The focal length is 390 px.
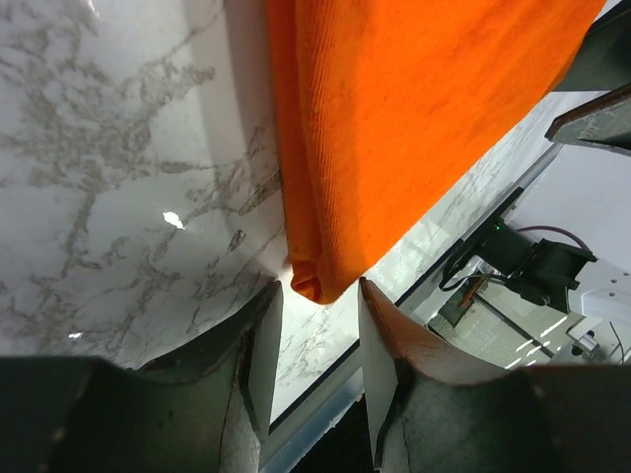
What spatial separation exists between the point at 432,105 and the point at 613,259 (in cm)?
83.6

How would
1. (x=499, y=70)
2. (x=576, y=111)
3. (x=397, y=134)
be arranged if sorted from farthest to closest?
(x=576, y=111)
(x=499, y=70)
(x=397, y=134)

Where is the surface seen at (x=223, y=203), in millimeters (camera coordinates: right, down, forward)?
(-24, -9, 95)

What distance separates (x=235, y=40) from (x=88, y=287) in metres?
0.057

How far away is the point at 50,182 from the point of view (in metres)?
0.060

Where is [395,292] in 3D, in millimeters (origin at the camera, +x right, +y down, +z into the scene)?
(73, 53, 379)

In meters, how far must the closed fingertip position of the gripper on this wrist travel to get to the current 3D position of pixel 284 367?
0.117

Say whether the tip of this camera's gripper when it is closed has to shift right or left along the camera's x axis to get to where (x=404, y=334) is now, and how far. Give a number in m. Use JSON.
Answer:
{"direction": "right", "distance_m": 0.021}

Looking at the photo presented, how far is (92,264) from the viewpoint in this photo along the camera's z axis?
0.252 feet

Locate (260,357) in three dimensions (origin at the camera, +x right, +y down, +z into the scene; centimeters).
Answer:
(-1.5, 2.9, 9.5)

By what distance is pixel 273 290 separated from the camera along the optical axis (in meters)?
0.128

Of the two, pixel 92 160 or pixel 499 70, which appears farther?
pixel 499 70

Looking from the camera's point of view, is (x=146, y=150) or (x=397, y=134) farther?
(x=397, y=134)

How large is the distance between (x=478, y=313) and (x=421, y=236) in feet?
14.516

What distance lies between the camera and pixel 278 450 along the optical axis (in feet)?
1.485

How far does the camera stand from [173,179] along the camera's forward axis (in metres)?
0.078

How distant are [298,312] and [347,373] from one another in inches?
12.13

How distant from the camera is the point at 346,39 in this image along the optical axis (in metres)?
0.069

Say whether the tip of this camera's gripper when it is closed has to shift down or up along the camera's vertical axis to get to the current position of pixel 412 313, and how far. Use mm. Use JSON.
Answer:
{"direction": "down", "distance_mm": 93}

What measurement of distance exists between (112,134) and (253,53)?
1.18 inches

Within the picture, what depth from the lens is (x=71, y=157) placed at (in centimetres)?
6.0

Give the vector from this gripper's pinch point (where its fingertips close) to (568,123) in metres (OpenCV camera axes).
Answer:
(0.120, -0.073, 0.034)

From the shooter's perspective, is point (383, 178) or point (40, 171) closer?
point (40, 171)

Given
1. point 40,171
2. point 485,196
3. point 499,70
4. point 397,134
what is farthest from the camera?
point 485,196

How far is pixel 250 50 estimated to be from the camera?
72 millimetres

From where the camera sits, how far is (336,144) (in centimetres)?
8.7

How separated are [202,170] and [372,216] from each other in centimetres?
5.7
